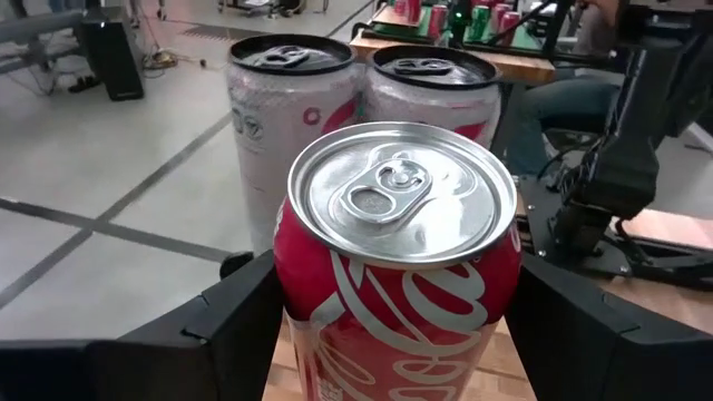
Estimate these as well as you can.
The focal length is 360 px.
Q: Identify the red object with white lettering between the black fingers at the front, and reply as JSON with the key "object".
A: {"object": "drink can"}
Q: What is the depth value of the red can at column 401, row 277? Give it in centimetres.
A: 7.5cm
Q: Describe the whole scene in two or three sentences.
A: A black gripper is positioned around a red drink can with white lettering, and two mostly white cans with dark rims stand just behind it. A black robot arm is on the right, and more red and green cans sit on a surface in the background. The room has a pale floor crossed by dark lines.
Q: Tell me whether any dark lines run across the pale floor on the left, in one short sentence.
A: Yes, dark lines cross the floor there.
